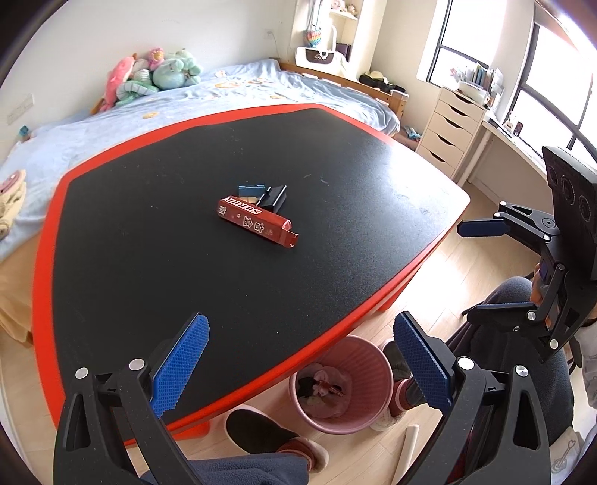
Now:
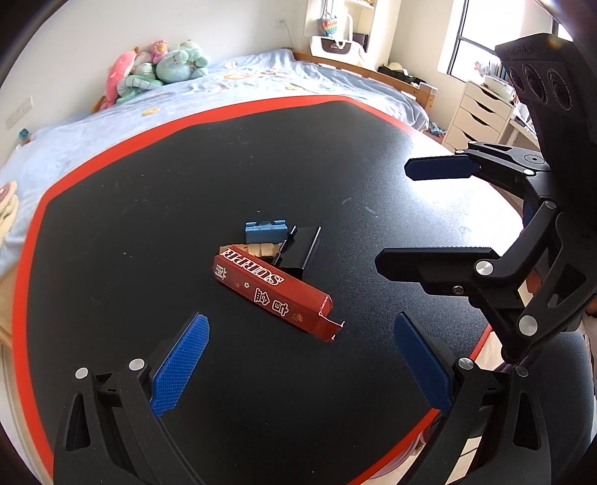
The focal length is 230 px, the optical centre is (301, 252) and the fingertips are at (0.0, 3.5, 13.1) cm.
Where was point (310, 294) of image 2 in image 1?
[277, 219]
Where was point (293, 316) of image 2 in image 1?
[266, 231]
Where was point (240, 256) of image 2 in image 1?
[235, 200]
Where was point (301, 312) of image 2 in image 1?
[271, 228]
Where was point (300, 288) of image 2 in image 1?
[271, 215]
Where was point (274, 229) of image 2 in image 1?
[257, 188]
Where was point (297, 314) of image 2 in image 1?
[269, 230]
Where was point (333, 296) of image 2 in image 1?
[292, 221]
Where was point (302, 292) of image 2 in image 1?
[272, 218]
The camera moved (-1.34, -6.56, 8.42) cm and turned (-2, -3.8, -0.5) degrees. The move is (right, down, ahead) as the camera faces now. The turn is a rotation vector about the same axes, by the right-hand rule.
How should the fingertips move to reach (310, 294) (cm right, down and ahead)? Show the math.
Same point in image 1: (277, 219)
Lens distortion: small
With the camera's turn undone = (277, 219) rotated by (2, 3.8, 0.5) degrees = (293, 211)
Disparity in y = 211 - 294 = -83 px
Pixels from centre = 211 - 252 = -41 px
Depth = (focal length * move down - pixels from centre * move ahead) / disparity = (230 * (-6.56) - (-41) * 8.42) / (-83) = (-1508.8 - (-345.22)) / (-83) = -1163.58 / (-83) = 14.0 cm
Right of the camera = (x - centre x) * depth / focal length = (310 - 301) * 14.0 / 230 = 0.5 cm
Down from the camera = (y - centre y) * depth / focal length = (294 - 252) * 14.0 / 230 = 2.6 cm
From the fingertips = (right, down, depth) - fingertips = (0.5, 2.6, 14.0) - (0.0, 3.5, 13.1) = (0.5, -0.9, 0.9) cm
If I closed now, would that point be between the fingertips? maybe
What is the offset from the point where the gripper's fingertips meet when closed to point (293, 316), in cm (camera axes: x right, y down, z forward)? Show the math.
Same point in image 1: (266, 231)
Lens distortion: small
With the camera's turn undone = (266, 231) rotated by (2, 3.8, 0.5) degrees = (282, 223)
Disparity in y = 223 - 316 = -93 px
Pixels from centre = 223 - 252 = -29 px
Depth = (focal length * move down - pixels from centre * move ahead) / disparity = (230 * (-6.56) - (-29) * 8.42) / (-93) = (-1508.8 - (-244.18)) / (-93) = -1264.62 / (-93) = 13.6 cm
Right of the camera = (x - centre x) * depth / focal length = (293 - 301) * 13.6 / 230 = -0.5 cm
Down from the camera = (y - centre y) * depth / focal length = (316 - 252) * 13.6 / 230 = 3.8 cm
From the fingertips = (right, down, depth) - fingertips = (-0.5, 3.8, 13.6) - (0.0, 3.5, 13.1) = (-0.5, 0.3, 0.5) cm
If I closed now, would that point be between the fingertips? maybe
